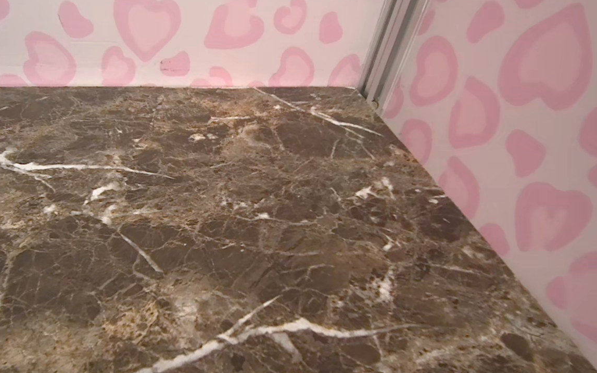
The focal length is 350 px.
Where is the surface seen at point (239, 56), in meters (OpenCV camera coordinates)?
(-0.076, -0.151, 0.437)

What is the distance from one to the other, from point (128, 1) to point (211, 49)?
104mm

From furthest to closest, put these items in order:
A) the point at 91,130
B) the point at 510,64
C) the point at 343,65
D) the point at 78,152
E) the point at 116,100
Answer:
the point at 343,65 > the point at 510,64 > the point at 116,100 > the point at 91,130 > the point at 78,152

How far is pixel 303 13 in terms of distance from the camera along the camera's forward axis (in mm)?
436

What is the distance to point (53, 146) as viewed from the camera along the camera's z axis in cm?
27.2

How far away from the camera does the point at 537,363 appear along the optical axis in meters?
0.241

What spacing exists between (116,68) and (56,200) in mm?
216

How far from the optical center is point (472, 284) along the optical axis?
27.5cm

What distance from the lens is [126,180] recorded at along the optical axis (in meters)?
0.264

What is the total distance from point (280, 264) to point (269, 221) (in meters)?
0.038

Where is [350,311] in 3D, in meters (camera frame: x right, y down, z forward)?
(0.030, 0.074, 0.232)

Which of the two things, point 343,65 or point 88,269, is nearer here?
point 88,269

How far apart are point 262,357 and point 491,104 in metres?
0.317

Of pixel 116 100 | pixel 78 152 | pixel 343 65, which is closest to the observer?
pixel 78 152

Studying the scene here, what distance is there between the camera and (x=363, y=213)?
303mm

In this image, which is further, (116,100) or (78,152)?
(116,100)

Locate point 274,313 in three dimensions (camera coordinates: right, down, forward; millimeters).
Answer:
(-16, 73, 215)

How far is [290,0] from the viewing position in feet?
1.381

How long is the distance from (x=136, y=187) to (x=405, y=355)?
214mm

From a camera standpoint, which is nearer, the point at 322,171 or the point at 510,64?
the point at 322,171

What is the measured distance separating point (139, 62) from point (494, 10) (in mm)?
367

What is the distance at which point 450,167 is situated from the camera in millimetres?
427

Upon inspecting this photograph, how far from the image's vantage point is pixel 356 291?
0.245 meters
